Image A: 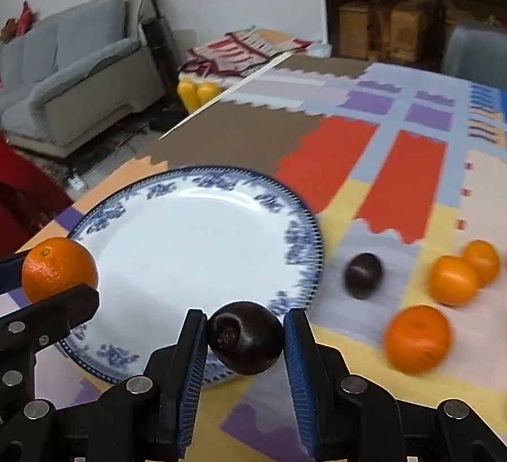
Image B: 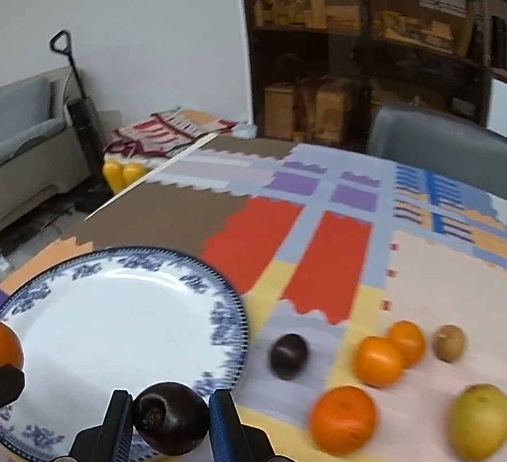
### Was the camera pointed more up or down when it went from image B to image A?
down

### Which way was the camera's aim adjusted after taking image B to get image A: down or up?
down

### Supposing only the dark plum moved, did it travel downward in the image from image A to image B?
yes

